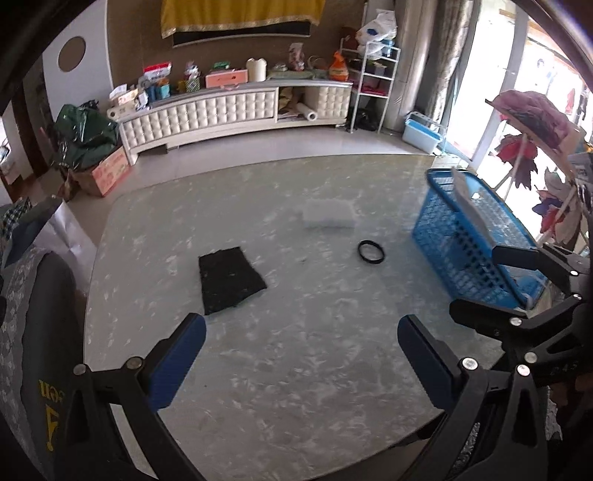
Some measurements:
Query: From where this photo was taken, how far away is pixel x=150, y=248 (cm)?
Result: 31.0 cm
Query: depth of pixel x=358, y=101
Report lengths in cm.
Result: 136.9 cm
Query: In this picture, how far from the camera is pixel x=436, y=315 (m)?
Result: 0.276 m
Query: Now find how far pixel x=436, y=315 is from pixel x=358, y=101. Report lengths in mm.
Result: 1616 mm
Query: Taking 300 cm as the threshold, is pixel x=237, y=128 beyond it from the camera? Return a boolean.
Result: false
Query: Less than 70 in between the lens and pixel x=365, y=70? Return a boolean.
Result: true
